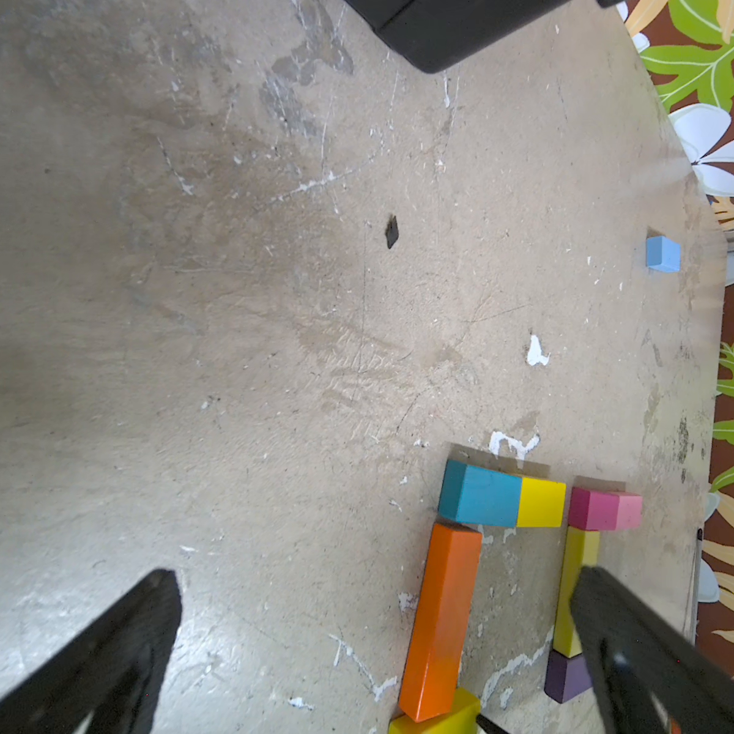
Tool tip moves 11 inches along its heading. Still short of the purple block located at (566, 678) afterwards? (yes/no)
no
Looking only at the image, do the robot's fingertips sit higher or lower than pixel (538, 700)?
higher
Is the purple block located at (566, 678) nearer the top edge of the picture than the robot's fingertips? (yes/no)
no
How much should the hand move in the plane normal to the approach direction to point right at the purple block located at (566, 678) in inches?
right by 5.4 inches and down by 9.9 inches
